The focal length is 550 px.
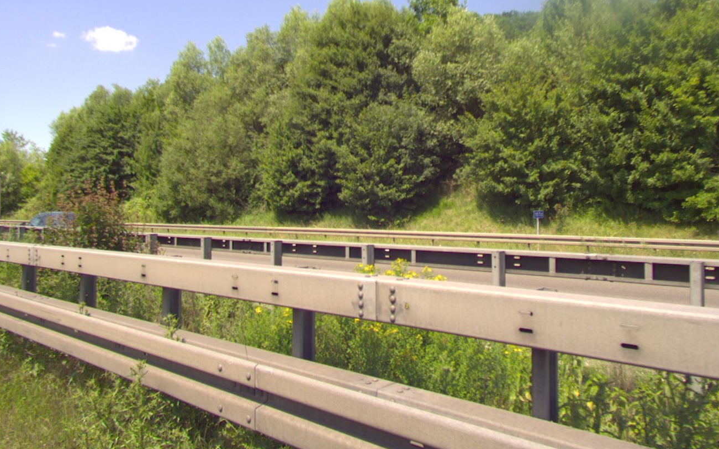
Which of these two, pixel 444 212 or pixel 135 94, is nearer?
pixel 444 212

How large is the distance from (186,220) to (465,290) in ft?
111

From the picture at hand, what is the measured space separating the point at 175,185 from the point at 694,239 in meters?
32.1

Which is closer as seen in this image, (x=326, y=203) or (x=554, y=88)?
(x=554, y=88)

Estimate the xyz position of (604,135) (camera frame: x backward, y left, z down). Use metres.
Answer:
(-22.24, -9.83, -3.46)

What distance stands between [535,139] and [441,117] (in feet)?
21.0

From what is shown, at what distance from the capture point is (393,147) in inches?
1121

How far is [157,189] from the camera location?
42.9 meters

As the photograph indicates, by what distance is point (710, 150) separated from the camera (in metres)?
19.7

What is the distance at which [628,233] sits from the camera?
21.2 m

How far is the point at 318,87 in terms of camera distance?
32.8 metres

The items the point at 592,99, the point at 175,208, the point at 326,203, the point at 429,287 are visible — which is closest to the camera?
the point at 429,287

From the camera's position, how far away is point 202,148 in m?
37.1

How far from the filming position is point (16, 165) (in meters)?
68.3

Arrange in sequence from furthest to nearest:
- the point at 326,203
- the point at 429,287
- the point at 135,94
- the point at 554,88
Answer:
1. the point at 135,94
2. the point at 326,203
3. the point at 554,88
4. the point at 429,287

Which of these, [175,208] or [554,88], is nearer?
[554,88]

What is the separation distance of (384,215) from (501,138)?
800 centimetres

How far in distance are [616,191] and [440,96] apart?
10.7m

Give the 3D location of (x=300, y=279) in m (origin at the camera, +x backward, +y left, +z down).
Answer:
(-12.07, 1.30, 1.18)

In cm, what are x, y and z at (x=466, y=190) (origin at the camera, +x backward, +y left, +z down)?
(-2940, -568, -180)

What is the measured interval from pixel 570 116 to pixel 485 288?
15900 millimetres

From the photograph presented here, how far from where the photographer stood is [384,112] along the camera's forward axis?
30.0m

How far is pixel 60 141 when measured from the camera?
6321 cm
